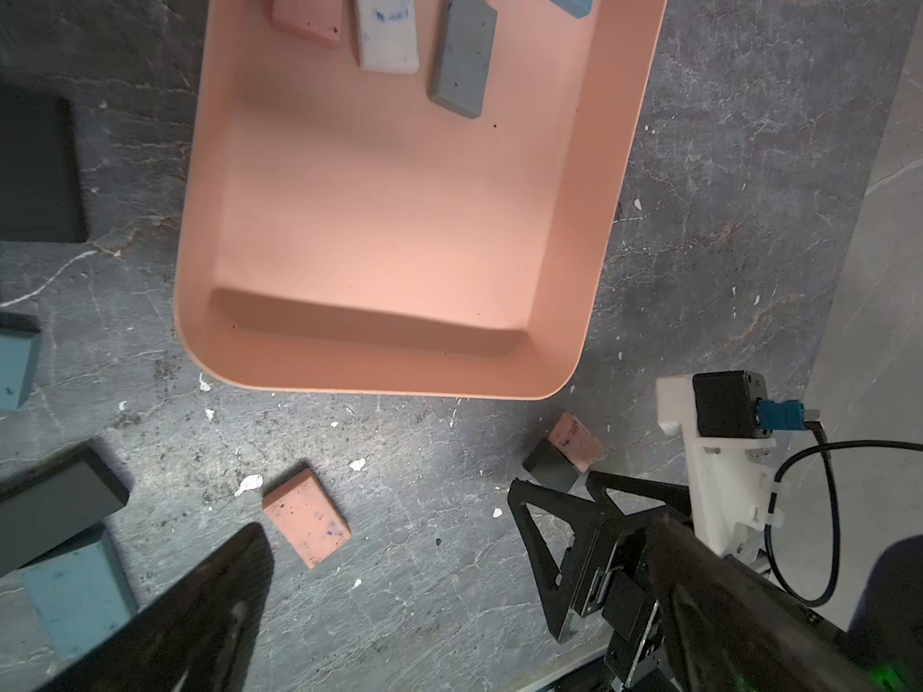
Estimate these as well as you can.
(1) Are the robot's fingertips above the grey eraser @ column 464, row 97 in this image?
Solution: no
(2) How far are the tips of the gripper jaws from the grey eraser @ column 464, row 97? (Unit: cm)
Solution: 17.5cm
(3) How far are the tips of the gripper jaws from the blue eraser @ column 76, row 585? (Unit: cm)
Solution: 16.7cm
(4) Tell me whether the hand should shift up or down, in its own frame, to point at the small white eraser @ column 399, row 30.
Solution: up
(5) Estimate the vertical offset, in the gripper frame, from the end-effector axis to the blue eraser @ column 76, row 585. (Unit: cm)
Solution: 6.4cm down
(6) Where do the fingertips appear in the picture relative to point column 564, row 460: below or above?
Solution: below
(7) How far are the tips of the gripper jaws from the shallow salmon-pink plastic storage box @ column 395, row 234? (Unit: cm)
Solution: 13.8cm
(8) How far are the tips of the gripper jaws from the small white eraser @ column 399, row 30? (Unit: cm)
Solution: 18.5cm
